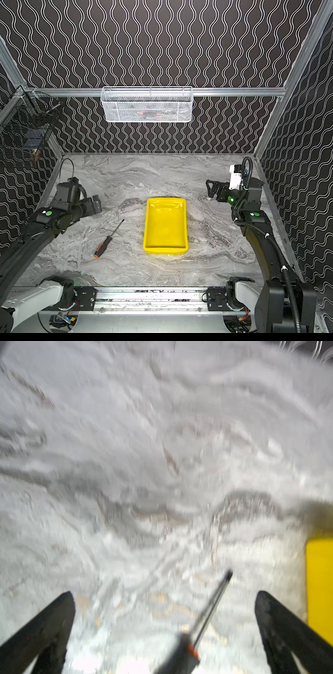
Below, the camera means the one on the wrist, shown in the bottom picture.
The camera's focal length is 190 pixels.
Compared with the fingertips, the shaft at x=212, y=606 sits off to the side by 6.2cm to the right.
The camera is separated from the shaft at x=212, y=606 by 24.8cm.
